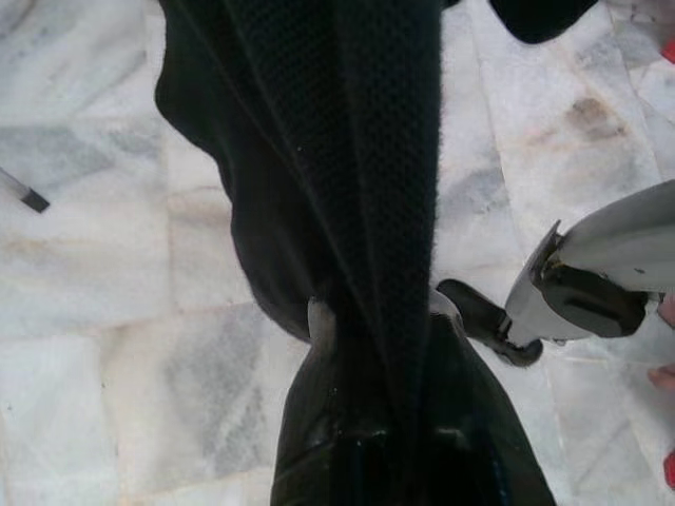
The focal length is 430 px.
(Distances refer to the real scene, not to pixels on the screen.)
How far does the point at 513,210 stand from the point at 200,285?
22.00 inches

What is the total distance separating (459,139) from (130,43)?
2.121 ft

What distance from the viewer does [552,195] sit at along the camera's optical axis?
795mm

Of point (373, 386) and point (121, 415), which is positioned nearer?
point (373, 386)

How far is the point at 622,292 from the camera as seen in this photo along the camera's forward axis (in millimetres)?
337

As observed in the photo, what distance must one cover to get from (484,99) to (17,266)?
2.845 ft

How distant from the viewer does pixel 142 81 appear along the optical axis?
0.778 m

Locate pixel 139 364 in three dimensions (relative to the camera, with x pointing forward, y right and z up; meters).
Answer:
(0.648, -0.311, -0.166)

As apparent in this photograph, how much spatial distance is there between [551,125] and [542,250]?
54.9cm

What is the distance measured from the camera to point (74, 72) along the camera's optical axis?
2.545ft

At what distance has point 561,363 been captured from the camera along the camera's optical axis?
0.707m

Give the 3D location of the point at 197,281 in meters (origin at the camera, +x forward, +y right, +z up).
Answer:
(0.687, -0.235, -0.044)

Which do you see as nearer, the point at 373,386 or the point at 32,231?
the point at 373,386

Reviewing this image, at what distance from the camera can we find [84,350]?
0.647 m

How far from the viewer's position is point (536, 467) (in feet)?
0.201

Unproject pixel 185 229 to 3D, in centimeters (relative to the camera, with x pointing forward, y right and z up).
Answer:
(70.7, -26.3, 4.2)

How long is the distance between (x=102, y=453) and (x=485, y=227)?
70.4cm

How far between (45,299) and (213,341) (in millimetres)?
269

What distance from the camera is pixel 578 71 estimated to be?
0.879 meters

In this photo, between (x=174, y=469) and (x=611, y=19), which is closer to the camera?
(x=174, y=469)

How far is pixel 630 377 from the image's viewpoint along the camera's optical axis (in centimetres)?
71.4

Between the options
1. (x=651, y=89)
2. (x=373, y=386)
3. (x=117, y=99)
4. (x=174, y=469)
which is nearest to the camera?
(x=373, y=386)

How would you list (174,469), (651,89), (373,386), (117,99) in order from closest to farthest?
(373,386), (174,469), (117,99), (651,89)
